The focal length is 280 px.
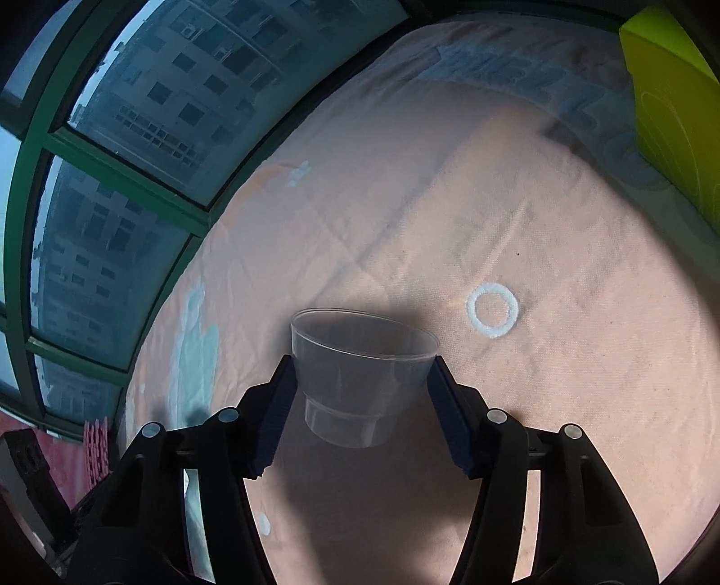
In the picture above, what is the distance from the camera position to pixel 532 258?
4.91 inches

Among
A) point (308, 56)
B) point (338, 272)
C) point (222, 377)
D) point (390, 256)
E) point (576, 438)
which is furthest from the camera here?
point (308, 56)

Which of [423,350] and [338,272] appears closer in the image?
[423,350]

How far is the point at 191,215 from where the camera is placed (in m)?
0.442

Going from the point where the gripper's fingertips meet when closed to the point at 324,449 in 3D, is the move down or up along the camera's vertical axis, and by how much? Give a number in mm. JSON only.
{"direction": "down", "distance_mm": 67}

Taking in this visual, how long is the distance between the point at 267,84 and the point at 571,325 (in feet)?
1.746

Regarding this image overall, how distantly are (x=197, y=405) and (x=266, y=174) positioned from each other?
0.339 m

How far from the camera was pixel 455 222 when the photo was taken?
0.161 meters

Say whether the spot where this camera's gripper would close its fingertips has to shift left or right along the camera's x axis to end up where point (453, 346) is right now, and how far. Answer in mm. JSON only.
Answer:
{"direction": "right", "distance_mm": 46}

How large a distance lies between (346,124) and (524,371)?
1.041ft

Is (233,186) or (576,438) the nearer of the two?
(576,438)

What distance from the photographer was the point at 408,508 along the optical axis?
114mm

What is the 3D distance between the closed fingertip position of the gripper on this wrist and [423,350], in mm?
31

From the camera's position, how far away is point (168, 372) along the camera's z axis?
0.384 meters

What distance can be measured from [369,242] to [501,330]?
0.111 m

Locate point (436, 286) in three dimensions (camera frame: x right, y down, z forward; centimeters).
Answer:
(4.3, -0.3, 15.5)

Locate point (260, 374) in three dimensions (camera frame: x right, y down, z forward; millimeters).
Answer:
(-89, 73, 223)

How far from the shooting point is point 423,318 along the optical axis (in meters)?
0.153

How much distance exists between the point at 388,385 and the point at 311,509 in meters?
0.132

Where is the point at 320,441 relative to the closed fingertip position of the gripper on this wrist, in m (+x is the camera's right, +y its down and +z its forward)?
(-0.029, 0.063, 0.034)

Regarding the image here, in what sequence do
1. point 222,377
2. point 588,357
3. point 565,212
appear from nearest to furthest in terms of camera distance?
point 588,357 < point 565,212 < point 222,377

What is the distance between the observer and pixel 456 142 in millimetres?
183

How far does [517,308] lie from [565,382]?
0.045 meters

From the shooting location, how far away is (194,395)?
0.296m

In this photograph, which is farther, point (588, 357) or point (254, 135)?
point (254, 135)

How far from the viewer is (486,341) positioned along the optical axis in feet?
0.416

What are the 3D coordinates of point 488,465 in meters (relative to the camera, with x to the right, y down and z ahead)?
(0.033, 0.045, 0.056)
